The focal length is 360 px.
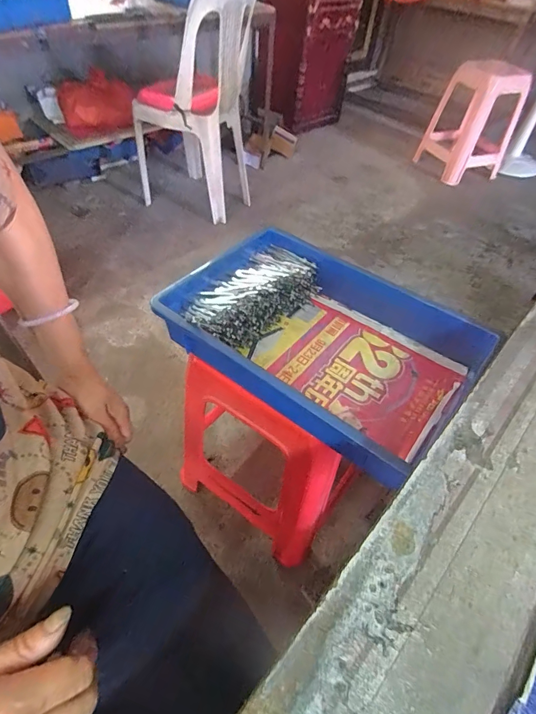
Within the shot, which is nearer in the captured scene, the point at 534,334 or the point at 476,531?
the point at 476,531

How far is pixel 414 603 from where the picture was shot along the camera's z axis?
0.21 meters

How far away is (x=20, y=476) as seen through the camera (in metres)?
0.29

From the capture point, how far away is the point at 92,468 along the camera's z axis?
348 mm

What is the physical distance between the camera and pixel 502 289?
161.1cm

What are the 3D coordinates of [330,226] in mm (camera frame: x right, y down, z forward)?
(314, -638, 1933)

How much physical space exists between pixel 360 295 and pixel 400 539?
0.46m

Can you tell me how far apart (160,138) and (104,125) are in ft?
1.28

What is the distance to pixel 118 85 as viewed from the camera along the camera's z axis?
1.87 meters

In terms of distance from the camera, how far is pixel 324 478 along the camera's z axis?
1.879ft

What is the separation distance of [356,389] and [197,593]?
339 mm

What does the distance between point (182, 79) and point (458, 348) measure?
58.93 inches

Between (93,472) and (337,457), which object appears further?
(337,457)

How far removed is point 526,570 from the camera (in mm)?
232

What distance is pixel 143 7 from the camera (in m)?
1.56

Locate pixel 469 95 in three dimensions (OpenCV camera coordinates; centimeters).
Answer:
(109.0, -139.4, 217.6)

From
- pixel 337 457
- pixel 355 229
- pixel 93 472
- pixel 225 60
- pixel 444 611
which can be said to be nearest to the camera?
pixel 444 611

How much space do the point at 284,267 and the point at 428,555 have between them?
50.6 centimetres

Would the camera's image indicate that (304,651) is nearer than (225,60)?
Yes

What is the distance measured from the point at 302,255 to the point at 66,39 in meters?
1.42

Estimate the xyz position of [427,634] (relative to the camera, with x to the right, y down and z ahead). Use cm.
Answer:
(9.5, 16.7, 20.2)

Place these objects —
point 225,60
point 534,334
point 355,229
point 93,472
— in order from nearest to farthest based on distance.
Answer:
point 93,472, point 534,334, point 225,60, point 355,229

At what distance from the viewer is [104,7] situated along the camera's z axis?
5.282 ft
